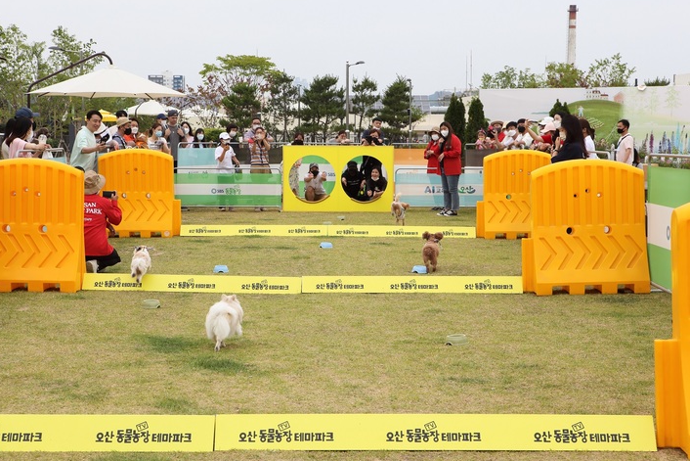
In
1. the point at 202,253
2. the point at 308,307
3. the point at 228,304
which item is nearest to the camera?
the point at 228,304

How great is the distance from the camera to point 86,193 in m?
12.1

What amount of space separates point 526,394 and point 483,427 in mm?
1038

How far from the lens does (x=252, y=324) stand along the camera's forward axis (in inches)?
352

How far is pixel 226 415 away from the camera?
5.66m

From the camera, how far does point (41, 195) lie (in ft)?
35.4

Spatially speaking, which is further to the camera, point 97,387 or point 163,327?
point 163,327

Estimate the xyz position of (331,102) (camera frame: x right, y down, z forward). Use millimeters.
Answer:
(-940, -9122, 68203)

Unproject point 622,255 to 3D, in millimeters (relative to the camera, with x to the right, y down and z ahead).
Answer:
(3110, 285, 10739)

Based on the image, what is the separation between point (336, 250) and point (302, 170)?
24.9 feet

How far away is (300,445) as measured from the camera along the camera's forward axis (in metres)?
5.39

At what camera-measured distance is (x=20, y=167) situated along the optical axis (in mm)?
10731

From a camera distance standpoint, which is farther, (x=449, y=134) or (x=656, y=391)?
(x=449, y=134)

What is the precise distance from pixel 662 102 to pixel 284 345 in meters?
42.3

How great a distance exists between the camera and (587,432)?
550cm

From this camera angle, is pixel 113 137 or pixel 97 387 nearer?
pixel 97 387

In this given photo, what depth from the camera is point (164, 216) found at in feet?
54.6

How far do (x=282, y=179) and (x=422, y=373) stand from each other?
15408 millimetres

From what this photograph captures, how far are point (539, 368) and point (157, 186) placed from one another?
10.7 metres

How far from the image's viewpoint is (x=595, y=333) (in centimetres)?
858

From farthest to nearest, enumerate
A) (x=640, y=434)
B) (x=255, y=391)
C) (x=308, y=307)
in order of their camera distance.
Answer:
(x=308, y=307)
(x=255, y=391)
(x=640, y=434)

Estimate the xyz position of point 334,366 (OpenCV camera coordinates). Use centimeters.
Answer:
(-8, 104, 731)

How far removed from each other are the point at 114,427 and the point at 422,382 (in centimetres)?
231
